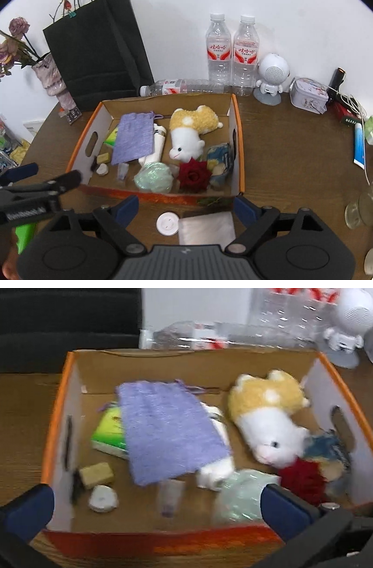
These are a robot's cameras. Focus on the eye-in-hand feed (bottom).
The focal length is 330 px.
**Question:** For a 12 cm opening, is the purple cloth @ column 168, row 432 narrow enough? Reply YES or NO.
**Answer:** YES

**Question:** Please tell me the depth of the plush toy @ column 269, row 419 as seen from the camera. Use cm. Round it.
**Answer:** Roughly 33 cm.

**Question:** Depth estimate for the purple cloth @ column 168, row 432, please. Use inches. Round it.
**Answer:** 13 in, roughly.

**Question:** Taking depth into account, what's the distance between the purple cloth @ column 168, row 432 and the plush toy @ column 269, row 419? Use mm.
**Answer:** That's roughly 108 mm.

